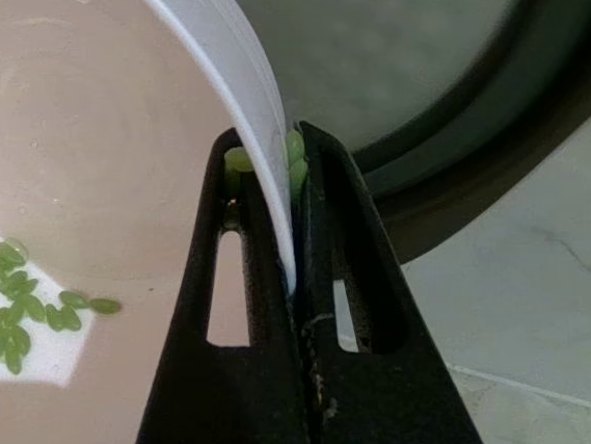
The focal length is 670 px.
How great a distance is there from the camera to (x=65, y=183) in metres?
0.188

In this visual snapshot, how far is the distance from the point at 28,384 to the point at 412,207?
13.2cm

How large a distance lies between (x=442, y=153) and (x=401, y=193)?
0.022 m

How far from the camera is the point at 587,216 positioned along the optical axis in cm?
42.4

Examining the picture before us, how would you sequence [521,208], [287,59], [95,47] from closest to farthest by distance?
[95,47], [287,59], [521,208]

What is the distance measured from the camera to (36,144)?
0.182 m

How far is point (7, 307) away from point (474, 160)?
0.149m

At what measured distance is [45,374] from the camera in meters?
0.185

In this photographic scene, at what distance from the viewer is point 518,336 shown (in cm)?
48.0

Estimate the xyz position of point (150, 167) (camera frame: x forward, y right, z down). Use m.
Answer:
(0.177, -0.039, -0.015)

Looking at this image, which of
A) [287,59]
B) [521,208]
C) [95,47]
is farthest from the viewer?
[521,208]

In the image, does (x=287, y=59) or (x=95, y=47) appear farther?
(x=287, y=59)

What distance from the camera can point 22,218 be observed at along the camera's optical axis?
0.642 ft

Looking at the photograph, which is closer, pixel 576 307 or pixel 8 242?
pixel 8 242

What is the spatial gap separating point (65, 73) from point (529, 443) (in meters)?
0.459

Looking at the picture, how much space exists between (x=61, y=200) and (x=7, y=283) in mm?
31

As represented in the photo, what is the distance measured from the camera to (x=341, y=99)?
0.712ft

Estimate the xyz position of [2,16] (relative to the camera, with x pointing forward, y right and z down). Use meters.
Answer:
(0.160, -0.075, -0.053)

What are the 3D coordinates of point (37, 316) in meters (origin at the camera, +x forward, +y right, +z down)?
(0.195, -0.077, 0.029)

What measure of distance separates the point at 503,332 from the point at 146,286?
0.343 metres

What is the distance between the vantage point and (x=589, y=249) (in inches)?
17.22

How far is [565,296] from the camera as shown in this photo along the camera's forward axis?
0.460 m

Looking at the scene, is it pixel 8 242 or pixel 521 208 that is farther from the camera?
pixel 521 208
